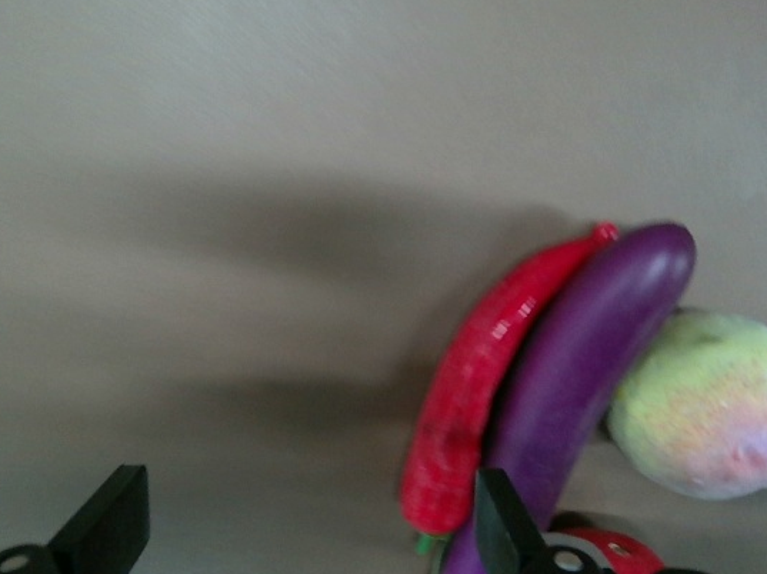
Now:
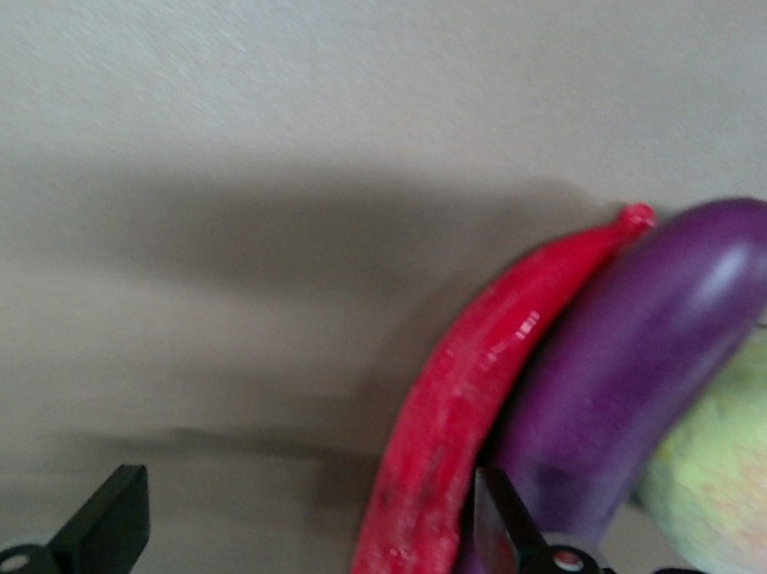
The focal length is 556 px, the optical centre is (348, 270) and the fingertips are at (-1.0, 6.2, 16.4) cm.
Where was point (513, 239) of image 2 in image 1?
[516, 244]
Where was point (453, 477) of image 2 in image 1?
[477, 410]
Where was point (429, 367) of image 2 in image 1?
[458, 335]
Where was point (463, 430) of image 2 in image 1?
[484, 379]
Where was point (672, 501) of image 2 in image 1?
[626, 427]
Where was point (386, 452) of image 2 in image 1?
[427, 395]
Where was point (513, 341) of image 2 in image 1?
[518, 318]
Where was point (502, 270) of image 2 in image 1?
[509, 267]
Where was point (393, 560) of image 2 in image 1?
[433, 470]
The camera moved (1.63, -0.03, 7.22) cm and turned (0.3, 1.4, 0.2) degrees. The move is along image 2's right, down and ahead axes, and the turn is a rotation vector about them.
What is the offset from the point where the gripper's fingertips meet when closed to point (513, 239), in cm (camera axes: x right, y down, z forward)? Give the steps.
In image 1: (516, 244)
Lens distortion: small
With the camera's turn undone = (516, 244) rotated by (-0.3, -1.4, -0.2) degrees = (501, 247)
Shift in x = 501 - 513 = -12 px
Pixels from centre = 501 - 348 = 153 px
Depth = (focal length * move right - pixels from centre * move ahead) / shift = (556 * 1.63 - 153 * 7.22) / (-12) = (906.28 - 1104.66) / (-12) = -198.38 / (-12) = 16.5 cm
Right of the camera = (x - centre x) * depth / focal length = (513 - 348) * 16.5 / 556 = 4.9 cm
Down from the camera = (y - centre y) * depth / focal length = (239 - 270) * 16.5 / 556 = -0.9 cm
Offset = (right, down, depth) - fingertips = (4.9, -0.9, 16.5) - (-1.0, 6.2, 16.4) = (5.9, -7.1, 0.1) cm
If I closed now, would that point be between the fingertips? no
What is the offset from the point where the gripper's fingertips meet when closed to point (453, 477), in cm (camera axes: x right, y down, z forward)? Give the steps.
In image 1: (477, 410)
Lens distortion: small
With the camera's turn undone = (477, 410) rotated by (-0.3, -1.4, -0.2) degrees = (463, 412)
Shift in y = 412 - 477 = -65 px
Pixels from centre = 412 - 270 = 142 px
Depth = (focal length * move down - pixels from centre * move ahead) / shift = (556 * (-0.03) - 142 * 7.22) / (-65) = (-16.68 - 1025.24) / (-65) = -1041.92 / (-65) = 16.0 cm
Right of the camera = (x - centre x) * depth / focal length = (453 - 348) * 16.0 / 556 = 3.0 cm
Down from the camera = (y - centre y) * depth / focal length = (477 - 270) * 16.0 / 556 = 6.0 cm
Offset = (right, down, depth) - fingertips = (3.0, 6.0, 16.0) - (-1.0, 6.2, 16.4) = (4.0, -0.2, -0.4) cm
If I closed now, would that point be between the fingertips? maybe
